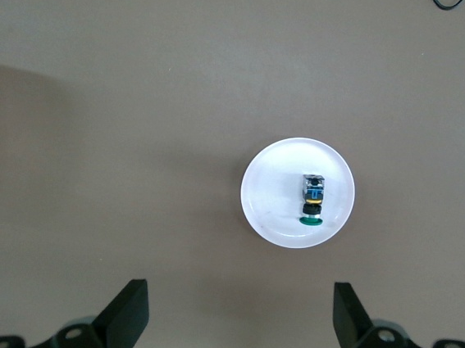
Should you shift left or right to be lined up with the white plate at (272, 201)?
(A) left
(B) right
(B) right
In the direction the gripper is pointing, how far off is the white plate?
(A) 25 cm
(B) 37 cm
(B) 37 cm
